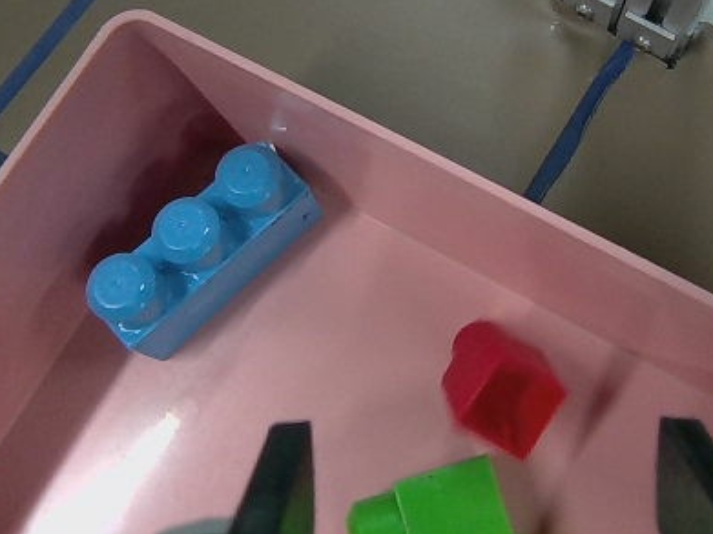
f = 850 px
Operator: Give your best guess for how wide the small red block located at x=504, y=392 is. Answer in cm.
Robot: 4.6 centimeters.
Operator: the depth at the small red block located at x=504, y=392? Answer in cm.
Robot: 33.5 centimeters.
